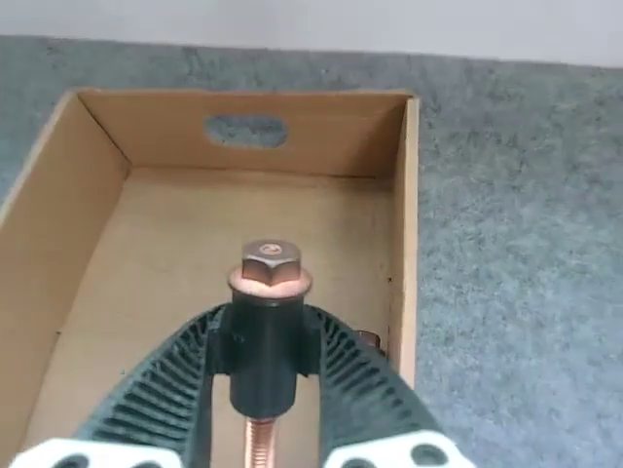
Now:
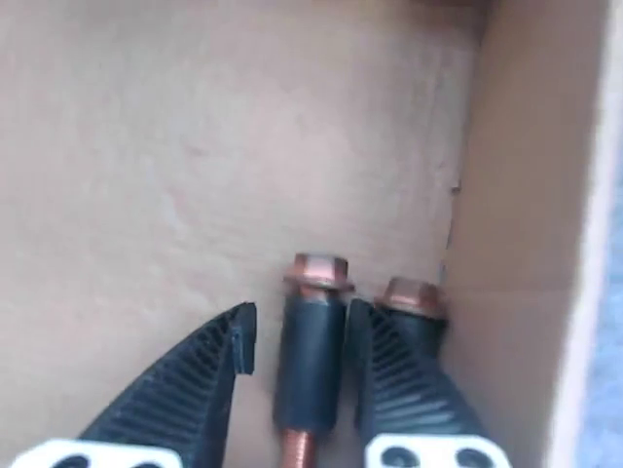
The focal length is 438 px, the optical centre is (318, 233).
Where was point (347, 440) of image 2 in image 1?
hidden
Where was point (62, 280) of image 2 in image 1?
hidden
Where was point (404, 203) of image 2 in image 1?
[361, 291]
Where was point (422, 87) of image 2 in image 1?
[363, 223]
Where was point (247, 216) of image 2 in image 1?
hidden
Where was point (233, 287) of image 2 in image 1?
hidden
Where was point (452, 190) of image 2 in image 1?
[388, 279]
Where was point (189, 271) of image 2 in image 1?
hidden
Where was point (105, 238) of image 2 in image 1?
hidden
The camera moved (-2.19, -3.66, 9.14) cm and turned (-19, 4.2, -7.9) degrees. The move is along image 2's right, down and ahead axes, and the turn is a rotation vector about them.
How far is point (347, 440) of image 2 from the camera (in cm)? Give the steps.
Match in image 1: hidden, so can't triangulate
Depth by eye ≈ 13.0 cm
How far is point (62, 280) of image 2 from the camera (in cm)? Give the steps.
Match in image 1: hidden, so can't triangulate
Depth by eye ≈ 14.5 cm
